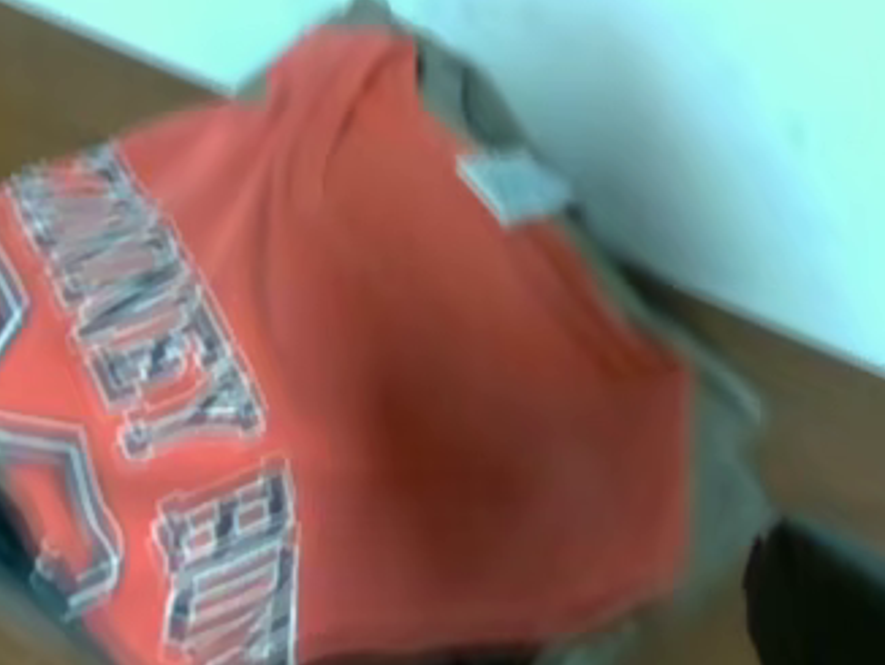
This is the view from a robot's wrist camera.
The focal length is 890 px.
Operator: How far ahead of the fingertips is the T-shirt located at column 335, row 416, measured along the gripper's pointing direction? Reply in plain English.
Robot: Counting only the direction the gripper points, the T-shirt is ahead of the jaw tips by 166 mm.
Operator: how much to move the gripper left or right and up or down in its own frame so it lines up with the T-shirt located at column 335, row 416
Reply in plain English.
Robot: To line the gripper up with the T-shirt located at column 335, row 416 in its own frame, it should move 2 mm right and 103 mm down.
